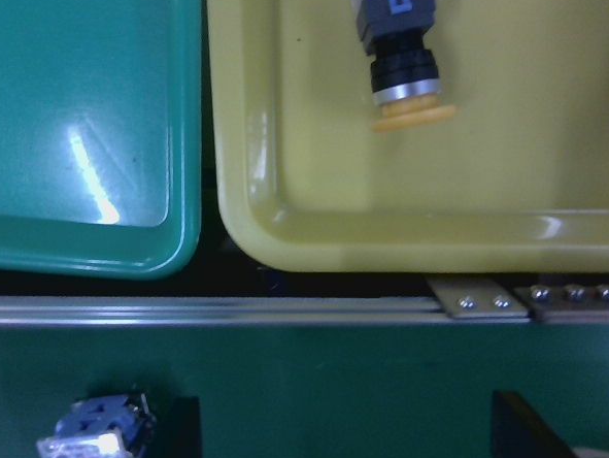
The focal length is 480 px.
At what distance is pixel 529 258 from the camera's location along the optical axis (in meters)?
0.23

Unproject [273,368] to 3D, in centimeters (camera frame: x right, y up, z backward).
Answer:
(-1.3, -5.9, -20.1)

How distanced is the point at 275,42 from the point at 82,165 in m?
0.12

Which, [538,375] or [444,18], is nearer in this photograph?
[538,375]

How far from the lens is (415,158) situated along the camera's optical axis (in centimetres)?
24.6

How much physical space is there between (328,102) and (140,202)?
0.357ft

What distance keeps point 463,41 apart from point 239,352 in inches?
7.03

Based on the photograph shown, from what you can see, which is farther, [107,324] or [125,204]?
[125,204]

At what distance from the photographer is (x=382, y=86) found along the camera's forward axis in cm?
20.8

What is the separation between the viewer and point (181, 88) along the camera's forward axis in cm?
20.8

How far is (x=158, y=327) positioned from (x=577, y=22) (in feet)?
0.78

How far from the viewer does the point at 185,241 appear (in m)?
0.23

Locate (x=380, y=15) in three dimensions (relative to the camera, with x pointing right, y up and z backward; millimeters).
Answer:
(31, 87, -197)

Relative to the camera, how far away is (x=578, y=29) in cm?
22.9

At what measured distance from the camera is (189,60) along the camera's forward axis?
0.20m

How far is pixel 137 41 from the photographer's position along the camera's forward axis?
228 mm

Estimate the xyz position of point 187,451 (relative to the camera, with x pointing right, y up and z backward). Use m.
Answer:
(-0.032, -0.060, -0.129)

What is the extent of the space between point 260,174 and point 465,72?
0.11 meters

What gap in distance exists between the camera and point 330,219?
0.813ft

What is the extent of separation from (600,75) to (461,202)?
0.295 feet
